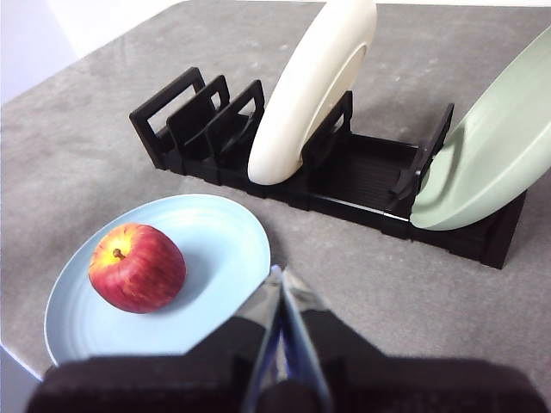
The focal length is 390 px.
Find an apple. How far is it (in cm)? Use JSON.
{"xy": [139, 268], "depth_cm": 30.0}
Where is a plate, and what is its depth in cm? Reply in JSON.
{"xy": [219, 249], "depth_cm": 37.5}
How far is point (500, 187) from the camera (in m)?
0.224
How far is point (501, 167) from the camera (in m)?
0.225
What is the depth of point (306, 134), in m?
0.322
